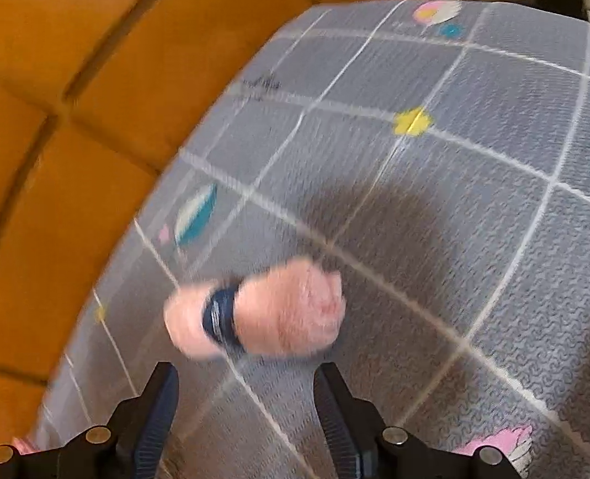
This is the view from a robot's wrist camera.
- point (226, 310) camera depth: 19.5 centimetres
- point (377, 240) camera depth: 20.0 centimetres
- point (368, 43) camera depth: 28.9 centimetres
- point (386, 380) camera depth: 16.0 centimetres
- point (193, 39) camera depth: 38.6 centimetres
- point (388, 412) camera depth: 15.0 centimetres
